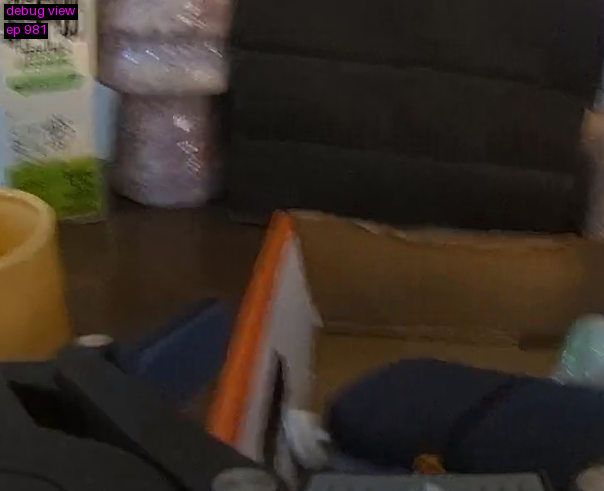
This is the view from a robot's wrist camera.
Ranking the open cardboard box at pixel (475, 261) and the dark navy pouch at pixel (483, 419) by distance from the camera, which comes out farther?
open cardboard box

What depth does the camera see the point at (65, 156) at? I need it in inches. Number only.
17.1

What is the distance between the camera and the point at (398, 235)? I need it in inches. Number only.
12.6

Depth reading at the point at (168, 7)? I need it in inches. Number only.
16.3

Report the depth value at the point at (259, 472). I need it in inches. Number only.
2.7

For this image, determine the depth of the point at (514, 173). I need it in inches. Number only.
17.1

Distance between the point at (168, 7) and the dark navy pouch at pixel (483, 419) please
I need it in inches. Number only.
13.6

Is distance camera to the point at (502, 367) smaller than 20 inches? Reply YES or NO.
YES.

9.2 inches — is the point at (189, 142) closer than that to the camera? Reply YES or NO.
NO.

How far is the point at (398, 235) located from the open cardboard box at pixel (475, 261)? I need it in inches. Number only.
1.7

